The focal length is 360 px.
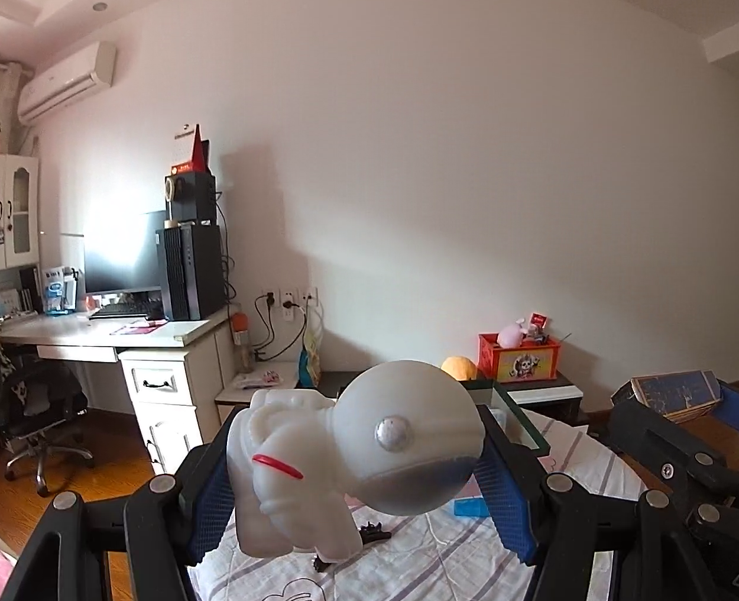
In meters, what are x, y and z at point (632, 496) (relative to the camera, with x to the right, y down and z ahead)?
(0.339, 0.242, 0.322)

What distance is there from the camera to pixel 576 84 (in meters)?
1.411

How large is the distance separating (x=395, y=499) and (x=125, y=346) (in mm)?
1334

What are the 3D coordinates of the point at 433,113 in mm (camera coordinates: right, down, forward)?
(291, -836, 1464)

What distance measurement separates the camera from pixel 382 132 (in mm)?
1481

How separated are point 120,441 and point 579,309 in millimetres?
2507

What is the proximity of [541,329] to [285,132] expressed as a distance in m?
1.459

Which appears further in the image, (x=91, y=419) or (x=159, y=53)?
(x=91, y=419)

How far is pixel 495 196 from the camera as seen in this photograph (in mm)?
1517

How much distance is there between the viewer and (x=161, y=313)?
135.6 centimetres

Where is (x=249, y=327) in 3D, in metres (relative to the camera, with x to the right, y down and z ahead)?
(-0.546, 0.120, 1.591)

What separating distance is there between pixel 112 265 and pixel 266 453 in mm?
1814

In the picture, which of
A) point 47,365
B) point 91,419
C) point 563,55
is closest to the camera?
point 47,365

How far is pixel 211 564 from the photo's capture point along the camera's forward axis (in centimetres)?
27.3

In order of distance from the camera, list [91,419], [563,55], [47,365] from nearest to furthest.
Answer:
[47,365] → [563,55] → [91,419]

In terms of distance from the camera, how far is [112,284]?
56.18 inches

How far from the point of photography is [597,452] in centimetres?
43.3

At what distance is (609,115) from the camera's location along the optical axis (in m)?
1.430

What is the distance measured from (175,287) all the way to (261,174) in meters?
0.633

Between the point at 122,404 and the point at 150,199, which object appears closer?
the point at 150,199

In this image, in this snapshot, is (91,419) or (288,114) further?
(91,419)

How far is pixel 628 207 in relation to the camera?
4.936 feet

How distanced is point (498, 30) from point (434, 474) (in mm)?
2016
